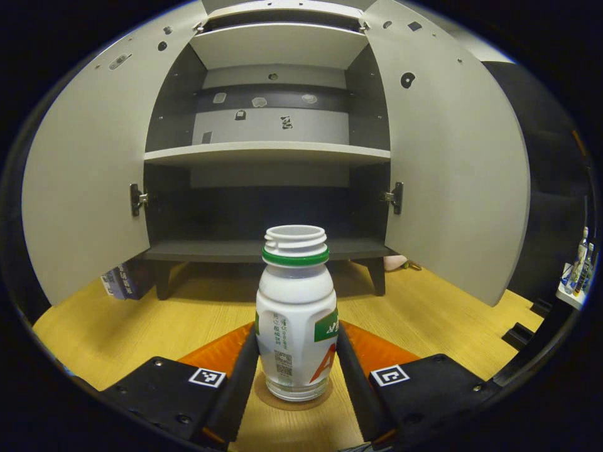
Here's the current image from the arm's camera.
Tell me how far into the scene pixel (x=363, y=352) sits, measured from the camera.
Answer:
88 mm.
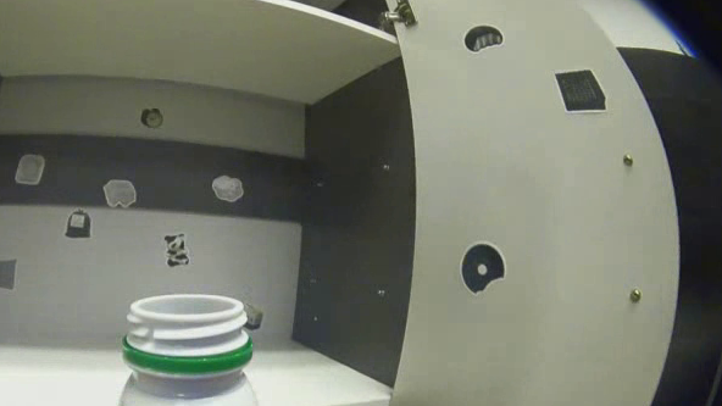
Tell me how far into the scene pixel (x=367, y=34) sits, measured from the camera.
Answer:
438 mm.
